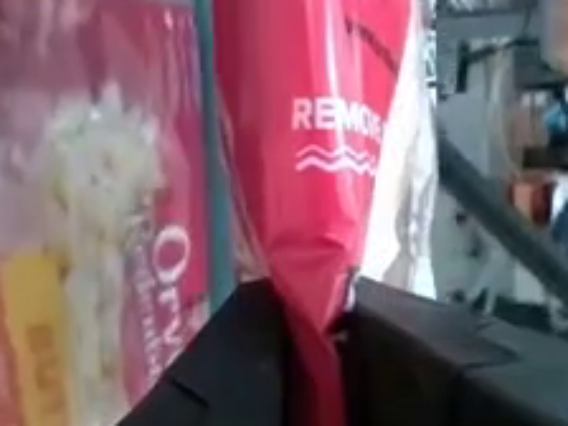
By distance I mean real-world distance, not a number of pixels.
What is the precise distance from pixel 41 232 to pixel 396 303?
0.109 metres

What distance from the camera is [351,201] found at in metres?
0.093

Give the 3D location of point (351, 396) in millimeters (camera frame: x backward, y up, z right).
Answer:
(-80, -18, 6)

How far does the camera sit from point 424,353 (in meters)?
0.072

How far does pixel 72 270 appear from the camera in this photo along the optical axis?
182mm

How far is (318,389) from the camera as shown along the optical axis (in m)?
0.090

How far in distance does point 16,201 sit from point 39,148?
0.013 meters

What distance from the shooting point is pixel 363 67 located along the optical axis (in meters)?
0.098

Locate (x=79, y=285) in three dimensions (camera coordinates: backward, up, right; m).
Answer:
(-0.184, -0.016, -0.047)

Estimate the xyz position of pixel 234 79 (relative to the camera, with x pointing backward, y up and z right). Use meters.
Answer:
(-0.096, 0.016, -0.006)

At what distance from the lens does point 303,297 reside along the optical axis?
91 millimetres

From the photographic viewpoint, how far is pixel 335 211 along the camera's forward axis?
0.092 metres

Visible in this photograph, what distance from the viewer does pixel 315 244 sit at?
9.2cm

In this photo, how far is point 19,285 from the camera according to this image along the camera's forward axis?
0.171 m
